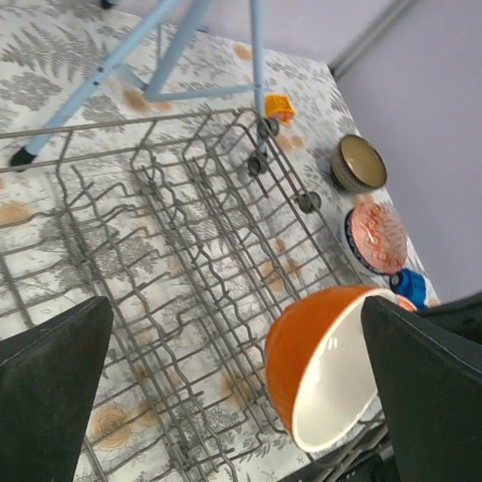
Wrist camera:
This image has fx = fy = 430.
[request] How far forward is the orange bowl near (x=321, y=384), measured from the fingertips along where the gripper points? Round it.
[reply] Around 5 centimeters
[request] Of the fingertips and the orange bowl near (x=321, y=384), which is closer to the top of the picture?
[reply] The fingertips
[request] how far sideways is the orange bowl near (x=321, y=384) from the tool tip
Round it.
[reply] Right: 6 centimeters
